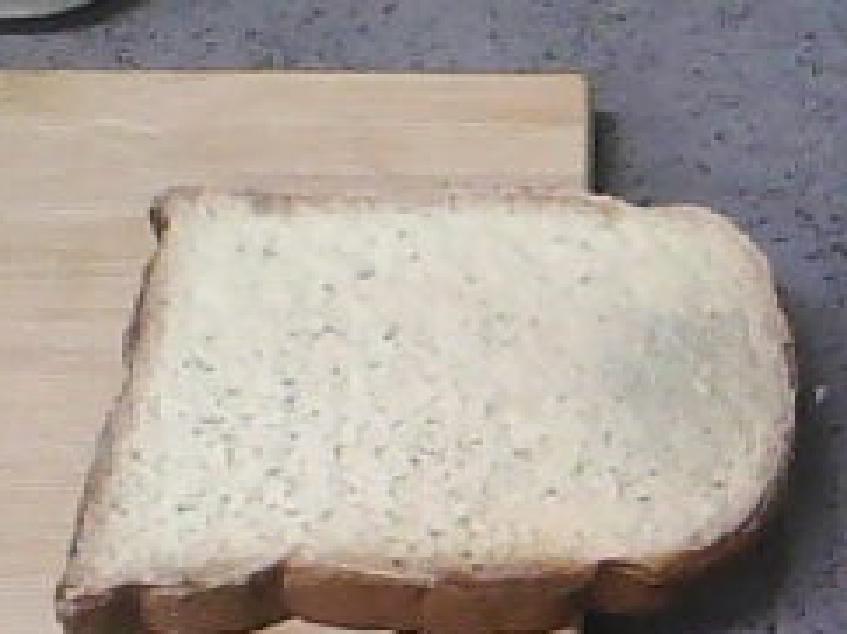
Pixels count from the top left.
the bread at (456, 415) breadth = 13.5 centimeters
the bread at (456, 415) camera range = 34.3 centimeters
